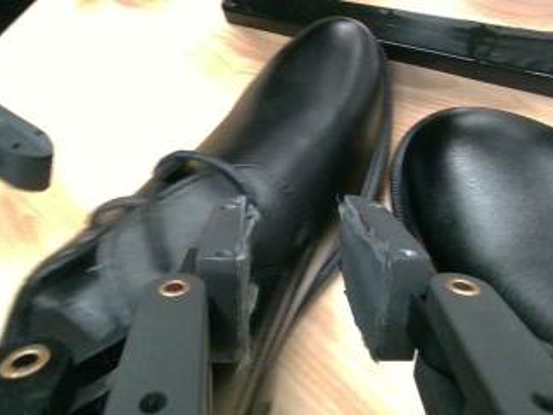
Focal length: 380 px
### How much distance separates the camera from point [185, 109]?
A. 0.138 m B. 0.273 m
B

### Can you tell how far point [379, 268] is from the camera?
A. 0.079 m B. 0.165 m C. 0.346 m
A

### what is distance between the mate at [522, 215] and point [379, 268]
A. 0.076 m B. 0.040 m C. 0.021 m
A

